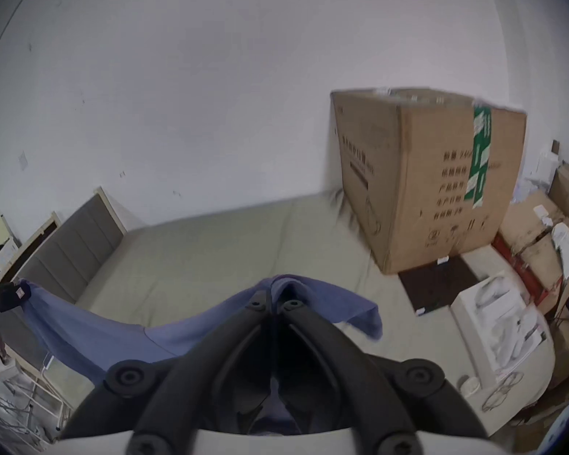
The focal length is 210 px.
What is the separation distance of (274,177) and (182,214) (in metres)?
0.610

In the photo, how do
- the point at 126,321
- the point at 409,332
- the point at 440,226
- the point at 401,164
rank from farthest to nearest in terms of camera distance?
the point at 126,321 → the point at 440,226 → the point at 409,332 → the point at 401,164

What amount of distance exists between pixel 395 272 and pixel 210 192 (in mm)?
967

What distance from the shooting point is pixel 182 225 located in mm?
1108

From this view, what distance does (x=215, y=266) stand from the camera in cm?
79.1

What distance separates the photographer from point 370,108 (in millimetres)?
467

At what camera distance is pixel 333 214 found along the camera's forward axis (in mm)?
918

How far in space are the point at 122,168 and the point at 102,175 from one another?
0.211m

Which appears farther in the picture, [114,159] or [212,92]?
[114,159]

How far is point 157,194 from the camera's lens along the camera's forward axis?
107.5 centimetres

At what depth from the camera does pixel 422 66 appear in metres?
0.664

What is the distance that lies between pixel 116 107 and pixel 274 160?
0.955 metres

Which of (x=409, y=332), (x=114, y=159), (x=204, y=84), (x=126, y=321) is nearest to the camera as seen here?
(x=409, y=332)

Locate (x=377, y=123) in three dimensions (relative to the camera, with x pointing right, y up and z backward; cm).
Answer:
(24.5, 26.1, -45.4)

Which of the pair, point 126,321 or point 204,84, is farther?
point 204,84

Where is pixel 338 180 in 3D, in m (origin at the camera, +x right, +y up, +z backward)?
(0.290, 0.248, -1.064)

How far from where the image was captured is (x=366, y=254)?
2.288 ft

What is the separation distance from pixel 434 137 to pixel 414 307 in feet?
1.473

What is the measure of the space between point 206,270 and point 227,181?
501mm

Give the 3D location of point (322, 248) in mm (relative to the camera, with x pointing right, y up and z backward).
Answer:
(143, -81, -766)

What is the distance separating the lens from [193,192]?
1080 mm

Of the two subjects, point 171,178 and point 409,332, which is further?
point 171,178

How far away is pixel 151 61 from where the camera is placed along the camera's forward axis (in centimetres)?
62.9
